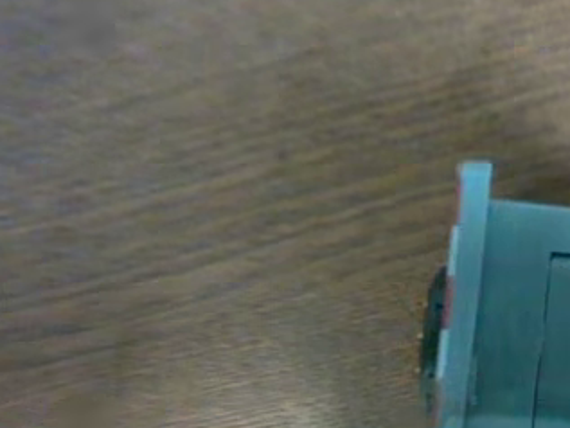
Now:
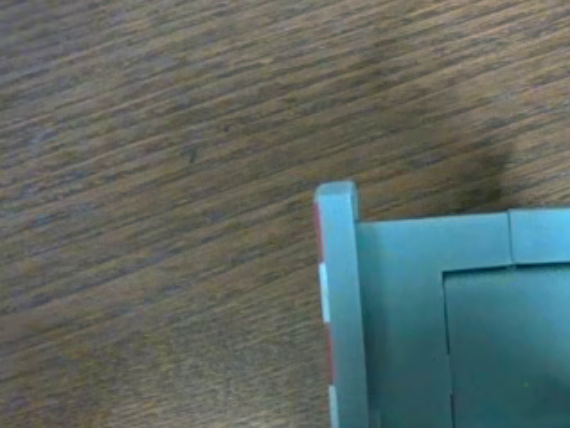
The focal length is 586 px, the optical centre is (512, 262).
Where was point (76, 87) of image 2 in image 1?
[189, 92]
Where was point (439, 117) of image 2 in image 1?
[508, 140]
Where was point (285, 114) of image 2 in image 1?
[370, 128]
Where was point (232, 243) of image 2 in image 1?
[314, 240]
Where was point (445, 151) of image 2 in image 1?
[510, 171]
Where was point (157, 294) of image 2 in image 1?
[244, 281]
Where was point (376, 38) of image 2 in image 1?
[457, 65]
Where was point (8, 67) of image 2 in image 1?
[132, 72]
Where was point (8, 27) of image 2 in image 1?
[136, 37]
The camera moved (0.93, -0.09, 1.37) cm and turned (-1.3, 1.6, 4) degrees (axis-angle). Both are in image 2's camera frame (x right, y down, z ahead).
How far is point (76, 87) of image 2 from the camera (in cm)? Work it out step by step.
Same point in image 1: (189, 92)
Lens distortion: too large to triangulate
Estimated depth ~ 13.1 cm
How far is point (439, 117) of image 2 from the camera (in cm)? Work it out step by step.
Same point in image 1: (508, 140)
Lens distortion: small
Corrected for the turn = (508, 140) rotated by (1.3, -1.6, -4) degrees = (483, 127)
Parallax in x = 483 - 439 = 44 px
Pixels from centre = 483 - 512 = -29 px
Depth = (focal length * move right - pixels from centre * move ahead) / parallax = (586 * 0.93 - (-29) * 1.37) / 44 = (544.98 - (-39.73)) / 44 = 584.71 / 44 = 13.3 cm
